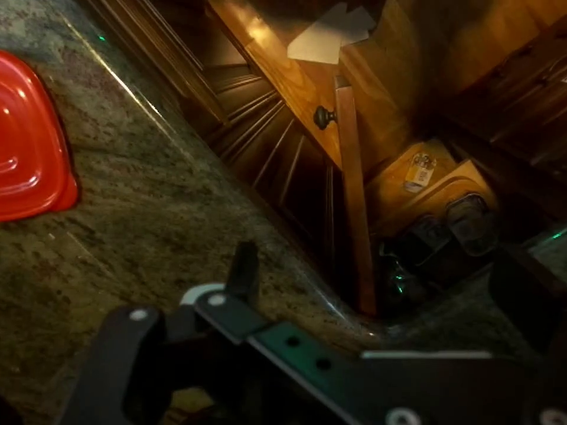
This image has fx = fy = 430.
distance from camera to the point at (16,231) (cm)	45
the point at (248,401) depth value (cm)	10
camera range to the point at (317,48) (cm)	121
